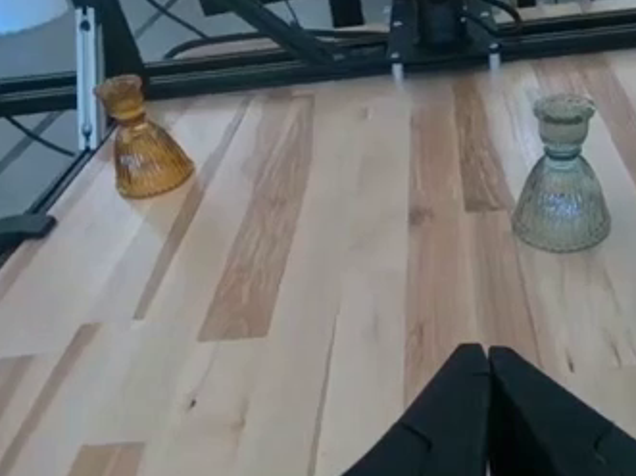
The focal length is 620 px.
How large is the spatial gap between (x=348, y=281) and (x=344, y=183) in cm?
12.9

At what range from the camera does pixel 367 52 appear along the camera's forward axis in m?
0.713

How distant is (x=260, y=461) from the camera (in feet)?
1.059

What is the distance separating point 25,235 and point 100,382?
210 millimetres

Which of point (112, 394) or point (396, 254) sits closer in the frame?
point (112, 394)

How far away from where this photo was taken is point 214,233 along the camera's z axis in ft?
1.665

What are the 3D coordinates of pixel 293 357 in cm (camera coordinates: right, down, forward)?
(-1.4, 7.2, 37.8)

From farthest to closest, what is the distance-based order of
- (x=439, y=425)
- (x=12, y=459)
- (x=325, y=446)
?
(x=12, y=459) → (x=325, y=446) → (x=439, y=425)

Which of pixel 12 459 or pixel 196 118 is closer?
pixel 12 459

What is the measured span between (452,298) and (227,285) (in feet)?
0.521

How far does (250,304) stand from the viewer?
0.427 meters

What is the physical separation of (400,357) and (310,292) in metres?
0.091

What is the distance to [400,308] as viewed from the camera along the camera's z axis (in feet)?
1.288

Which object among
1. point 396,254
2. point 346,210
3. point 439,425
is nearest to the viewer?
point 439,425

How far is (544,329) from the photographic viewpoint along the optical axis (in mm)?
349

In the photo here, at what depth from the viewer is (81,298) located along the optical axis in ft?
1.555

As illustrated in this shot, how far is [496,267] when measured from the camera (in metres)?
0.403

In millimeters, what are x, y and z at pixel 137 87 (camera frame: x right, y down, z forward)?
(-146, -125, 559)

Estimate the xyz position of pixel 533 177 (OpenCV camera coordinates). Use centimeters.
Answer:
(14.8, -4.2, 41.3)

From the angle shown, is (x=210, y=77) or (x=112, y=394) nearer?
(x=112, y=394)

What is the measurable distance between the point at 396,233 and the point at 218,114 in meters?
0.315

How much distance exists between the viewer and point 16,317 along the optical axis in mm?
471

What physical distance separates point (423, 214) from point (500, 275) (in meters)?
0.095
